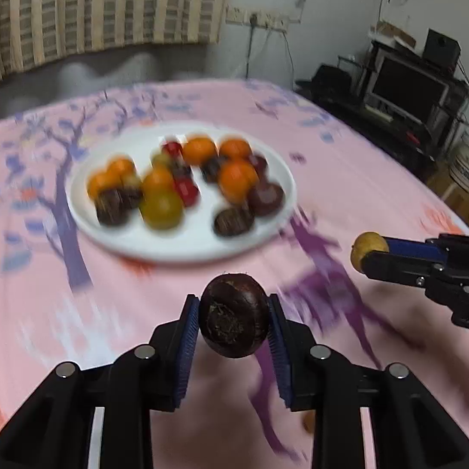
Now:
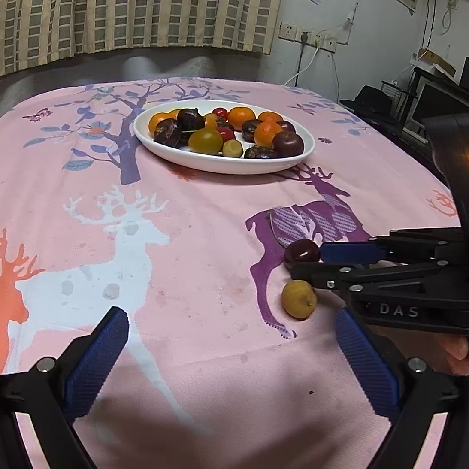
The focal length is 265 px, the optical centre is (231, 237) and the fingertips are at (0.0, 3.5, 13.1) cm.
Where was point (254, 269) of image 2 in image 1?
[253, 398]
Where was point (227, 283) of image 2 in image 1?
[226, 419]
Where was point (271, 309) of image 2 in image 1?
[279, 438]
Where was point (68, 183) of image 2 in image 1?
[12, 298]
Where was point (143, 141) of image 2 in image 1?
[84, 228]
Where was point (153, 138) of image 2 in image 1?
[97, 215]
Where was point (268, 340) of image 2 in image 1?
out of view
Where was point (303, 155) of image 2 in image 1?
[285, 208]
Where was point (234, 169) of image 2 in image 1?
[205, 256]
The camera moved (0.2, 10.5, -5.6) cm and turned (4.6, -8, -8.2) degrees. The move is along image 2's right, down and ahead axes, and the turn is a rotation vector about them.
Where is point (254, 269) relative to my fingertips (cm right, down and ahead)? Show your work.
In image 1: (253, 398)
Lens distortion: too large to triangulate
Estimated depth ≈ 20.7 cm
Right of the camera = (x - centre x) * depth / focal length = (254 - 231) * 20.7 / 265 = 1.8 cm
Down from the camera = (y - centre y) * depth / focal length = (269 - 237) * 20.7 / 265 = 2.5 cm
From the fingertips = (right, down, depth) - fingertips = (1.8, 2.5, 20.7) - (0.0, 3.5, 13.1) = (1.8, -1.0, 7.6) cm
Between the fingers? no
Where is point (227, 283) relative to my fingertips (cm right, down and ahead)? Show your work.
In image 1: (226, 419)
Lens distortion: too large to triangulate
Estimated depth ≈ 19.4 cm
Right of the camera = (x - centre x) * depth / focal length = (227 - 231) * 19.4 / 265 = -0.3 cm
Down from the camera = (y - centre y) * depth / focal length = (283 - 237) * 19.4 / 265 = 3.4 cm
From the fingertips = (right, down, depth) - fingertips = (-0.3, 3.4, 19.4) - (0.0, 3.5, 13.1) = (-0.3, -0.1, 6.3) cm
Between the fingers? no
